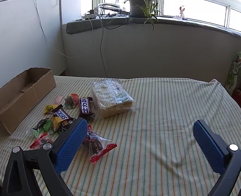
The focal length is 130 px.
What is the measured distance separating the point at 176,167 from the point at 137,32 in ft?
2.154

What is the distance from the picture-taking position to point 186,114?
0.885ft

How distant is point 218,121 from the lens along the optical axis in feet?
0.760

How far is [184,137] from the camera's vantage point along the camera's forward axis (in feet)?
0.721

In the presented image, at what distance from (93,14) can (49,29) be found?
30.0 centimetres

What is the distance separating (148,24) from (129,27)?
4.05 inches

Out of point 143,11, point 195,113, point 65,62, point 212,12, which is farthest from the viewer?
point 212,12

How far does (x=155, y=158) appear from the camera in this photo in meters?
0.196

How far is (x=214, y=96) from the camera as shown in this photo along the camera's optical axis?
29.9 centimetres

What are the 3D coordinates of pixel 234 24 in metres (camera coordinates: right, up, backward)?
(1.438, 0.912, -0.927)

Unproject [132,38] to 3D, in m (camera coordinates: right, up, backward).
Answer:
(0.062, 0.331, -0.648)

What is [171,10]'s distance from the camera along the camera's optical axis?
3.510 feet

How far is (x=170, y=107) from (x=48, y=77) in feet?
1.233

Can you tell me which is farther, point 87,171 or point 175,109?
point 175,109

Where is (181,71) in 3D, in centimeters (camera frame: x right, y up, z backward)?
(37.4, 15.8, -71.4)

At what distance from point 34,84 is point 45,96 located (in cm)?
6.8

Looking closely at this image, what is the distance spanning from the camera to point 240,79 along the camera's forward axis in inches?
21.38

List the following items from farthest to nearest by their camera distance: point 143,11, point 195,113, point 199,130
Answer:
point 143,11
point 195,113
point 199,130

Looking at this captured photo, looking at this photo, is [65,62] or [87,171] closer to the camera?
[87,171]

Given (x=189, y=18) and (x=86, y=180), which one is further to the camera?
(x=189, y=18)

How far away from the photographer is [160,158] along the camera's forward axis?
19.2cm

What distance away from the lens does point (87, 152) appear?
0.218 m

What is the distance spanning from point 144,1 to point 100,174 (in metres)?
0.745
